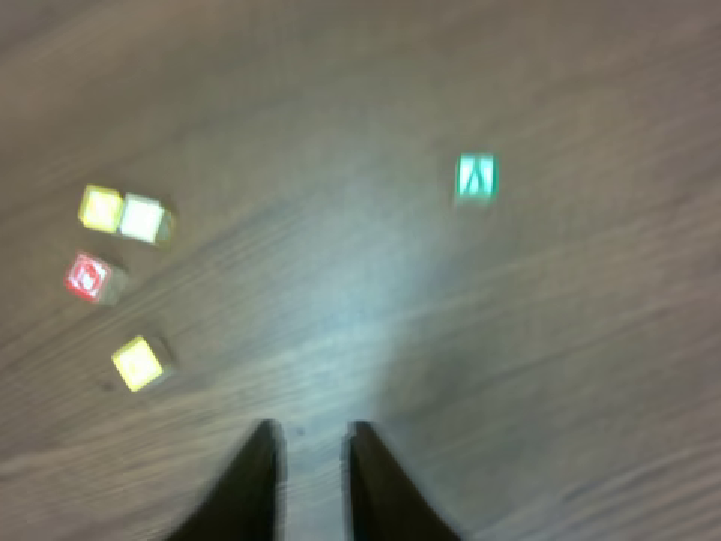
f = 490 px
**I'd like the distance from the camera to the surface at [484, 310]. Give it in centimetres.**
The depth is 38.2 centimetres.

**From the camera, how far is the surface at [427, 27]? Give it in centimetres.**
Roughly 41.1 centimetres.

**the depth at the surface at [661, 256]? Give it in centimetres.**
The camera is 38.2 centimetres from the surface at [661, 256].

